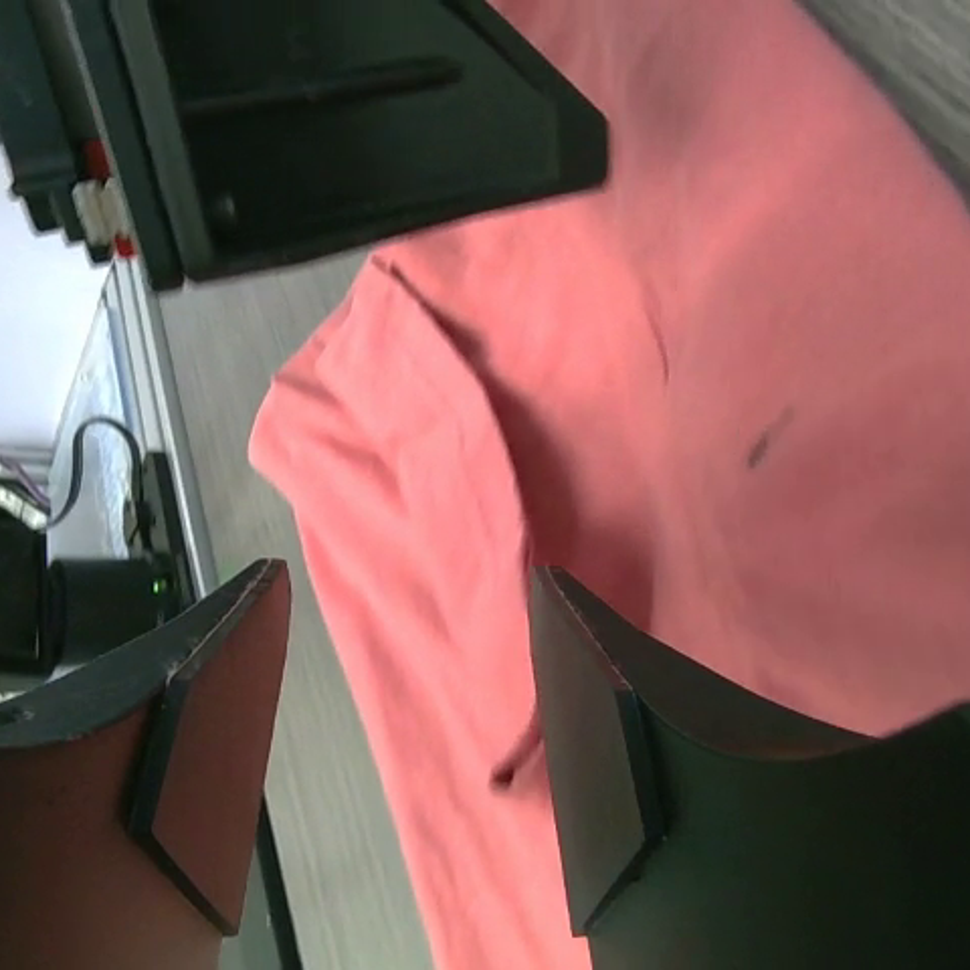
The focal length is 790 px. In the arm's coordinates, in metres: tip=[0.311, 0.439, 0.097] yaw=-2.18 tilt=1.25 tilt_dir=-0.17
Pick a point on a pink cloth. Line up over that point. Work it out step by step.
Pink cloth: pixel (742, 384)
Spot straight below the gripper: (647, 588)
Gap right in the picture ≈ 0.035 m
Gap up in the picture ≈ 0.041 m
Picture right, in the arm's axes = (cos(yaw), sin(yaw)) = (cos(-2.18), sin(-2.18)) = (-0.572, -0.820)
Picture up, in the arm's axes = (-sin(yaw), cos(yaw)) = (0.820, -0.572)
Move = gap right * picture right + gap up * picture up = 0.035 * (-0.572, -0.820) + 0.041 * (0.820, -0.572) = (0.014, -0.052) m
New position = tip + move = (0.311, 0.439) + (0.014, -0.052) = (0.325, 0.387) m
Distance to move = sqrt(0.014^2 + (-0.052)^2) = 0.054 m
Already lined up (within 0.02 m)? 0.054 >= 0.02, so no
